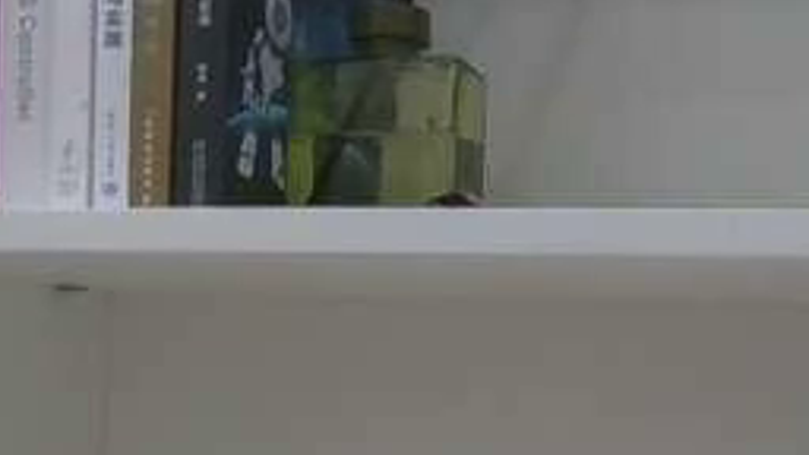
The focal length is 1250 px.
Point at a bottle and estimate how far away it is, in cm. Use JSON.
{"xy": [393, 115], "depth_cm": 60.0}
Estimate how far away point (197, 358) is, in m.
0.748
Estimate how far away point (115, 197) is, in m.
0.561
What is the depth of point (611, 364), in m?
0.705
